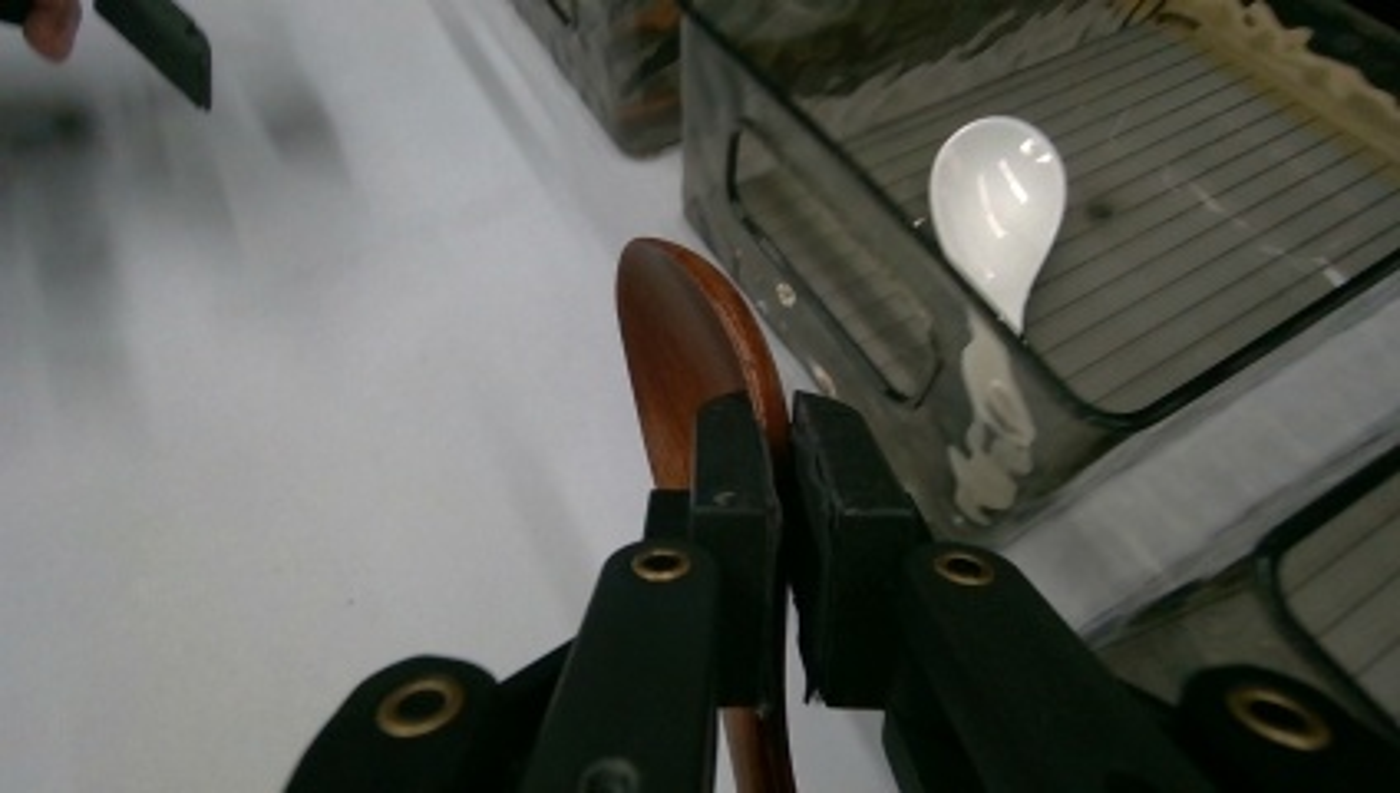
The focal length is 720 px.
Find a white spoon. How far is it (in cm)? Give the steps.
Position in the image: (998, 170)
Endpoints: (929, 193), (1050, 238)
Apparent size = √((1050 - 929)² + (238 - 193)²) = 129 px
Physical size ≈ 4.0 cm
Distance from the camera = focal length · physical size / apparent size = 720 · 4.0 / 129 = 22.3 cm
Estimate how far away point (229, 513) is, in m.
0.190
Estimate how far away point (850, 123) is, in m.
0.265
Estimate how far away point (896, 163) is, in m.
0.262
